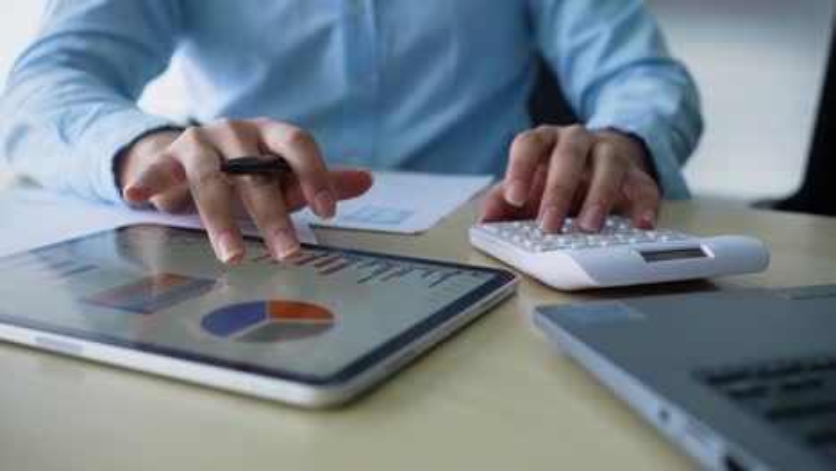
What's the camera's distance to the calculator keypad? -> 65.3 cm.
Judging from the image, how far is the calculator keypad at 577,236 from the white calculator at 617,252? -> 5.3 cm.
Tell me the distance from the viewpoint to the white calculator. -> 60.2 cm.
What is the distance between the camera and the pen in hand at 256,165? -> 65.5 cm.
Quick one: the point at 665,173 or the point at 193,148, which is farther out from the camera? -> The point at 665,173.
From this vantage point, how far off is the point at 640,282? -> 60.1 cm.
